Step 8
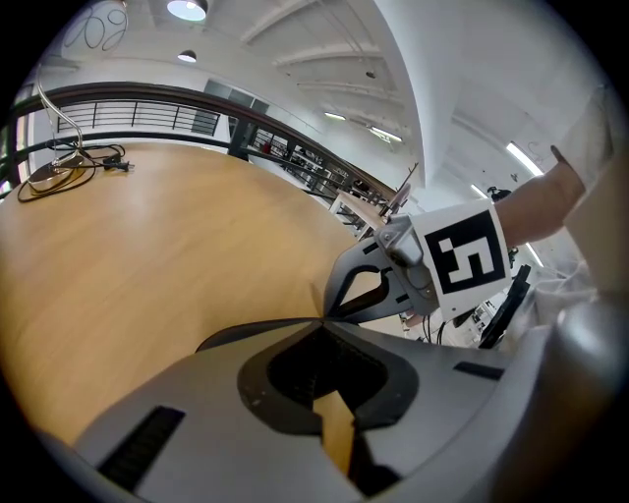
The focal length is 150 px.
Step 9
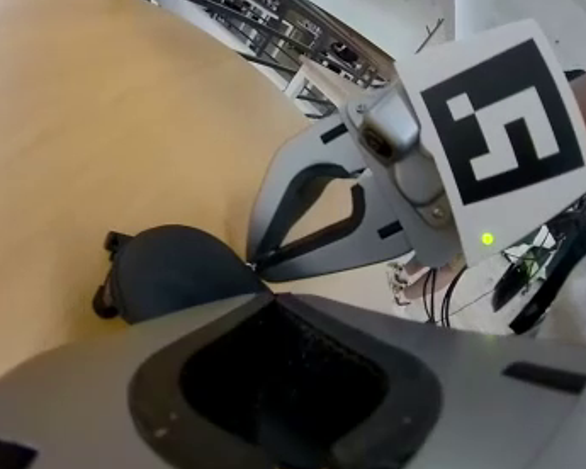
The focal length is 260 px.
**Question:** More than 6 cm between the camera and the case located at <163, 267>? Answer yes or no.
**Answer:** Yes.

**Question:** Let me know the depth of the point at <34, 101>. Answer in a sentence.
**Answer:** By my estimate, the point at <34, 101> is 13.9 cm from the camera.

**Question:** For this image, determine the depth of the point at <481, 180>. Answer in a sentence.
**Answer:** From the viewpoint of this photo, the point at <481, 180> is 9.4 cm away.

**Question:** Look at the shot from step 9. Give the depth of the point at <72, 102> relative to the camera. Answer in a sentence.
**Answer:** From the lens, the point at <72, 102> is about 16.6 cm away.

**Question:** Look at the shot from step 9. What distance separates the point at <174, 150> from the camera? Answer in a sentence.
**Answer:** The point at <174, 150> lies at roughly 22.4 cm from the camera.

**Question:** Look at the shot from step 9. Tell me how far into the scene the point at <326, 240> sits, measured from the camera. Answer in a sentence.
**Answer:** The distance from the camera to the point at <326, 240> is 16.1 cm.

